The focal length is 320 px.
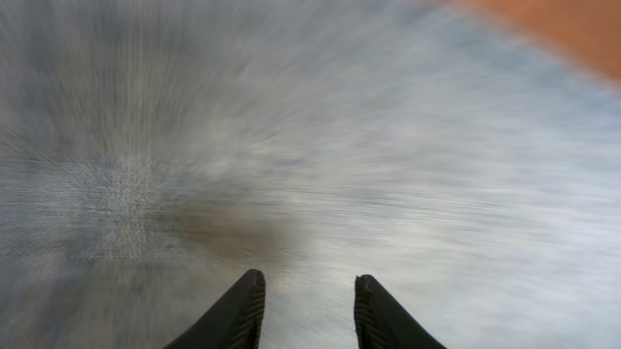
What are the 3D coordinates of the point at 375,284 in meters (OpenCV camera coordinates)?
(0.017, 0.029, 0.083)

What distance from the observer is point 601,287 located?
7.70 inches

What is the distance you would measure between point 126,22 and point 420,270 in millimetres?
159

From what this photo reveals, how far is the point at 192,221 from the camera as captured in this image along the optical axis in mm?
119

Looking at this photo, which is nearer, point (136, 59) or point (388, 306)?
point (388, 306)

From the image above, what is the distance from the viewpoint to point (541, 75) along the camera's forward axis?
6.27 inches

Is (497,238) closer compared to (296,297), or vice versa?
(296,297)

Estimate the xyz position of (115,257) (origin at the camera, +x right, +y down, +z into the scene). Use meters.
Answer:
(-0.070, 0.030, 0.113)

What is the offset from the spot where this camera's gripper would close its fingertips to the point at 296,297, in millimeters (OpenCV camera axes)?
(-6, 19, 40)

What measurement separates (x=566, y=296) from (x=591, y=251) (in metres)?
0.031

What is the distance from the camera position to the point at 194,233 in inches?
4.71

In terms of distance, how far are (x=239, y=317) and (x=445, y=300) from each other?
13.1cm

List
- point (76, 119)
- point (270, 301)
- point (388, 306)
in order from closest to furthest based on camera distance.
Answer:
point (388, 306), point (76, 119), point (270, 301)

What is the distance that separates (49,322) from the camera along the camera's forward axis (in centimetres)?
10.9

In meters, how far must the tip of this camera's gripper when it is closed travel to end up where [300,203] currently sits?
0.042

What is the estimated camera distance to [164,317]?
12.1 cm

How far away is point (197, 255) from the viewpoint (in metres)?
0.121

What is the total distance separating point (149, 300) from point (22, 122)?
7.3 centimetres

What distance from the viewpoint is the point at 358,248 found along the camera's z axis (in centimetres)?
14.1

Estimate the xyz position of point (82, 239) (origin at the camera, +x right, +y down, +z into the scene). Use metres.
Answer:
(-0.080, 0.022, 0.109)

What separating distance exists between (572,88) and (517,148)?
4.7 cm

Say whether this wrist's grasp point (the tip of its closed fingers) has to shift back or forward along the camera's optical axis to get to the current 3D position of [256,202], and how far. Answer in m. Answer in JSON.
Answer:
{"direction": "forward", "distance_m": 0.030}

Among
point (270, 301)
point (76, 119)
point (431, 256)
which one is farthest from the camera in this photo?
point (431, 256)

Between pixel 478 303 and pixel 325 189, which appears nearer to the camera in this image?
pixel 325 189

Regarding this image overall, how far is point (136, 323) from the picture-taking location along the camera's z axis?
118mm

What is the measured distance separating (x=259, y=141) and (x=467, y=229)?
0.113m

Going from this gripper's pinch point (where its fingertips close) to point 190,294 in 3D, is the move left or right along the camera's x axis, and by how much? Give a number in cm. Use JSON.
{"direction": "left", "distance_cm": 4.6}
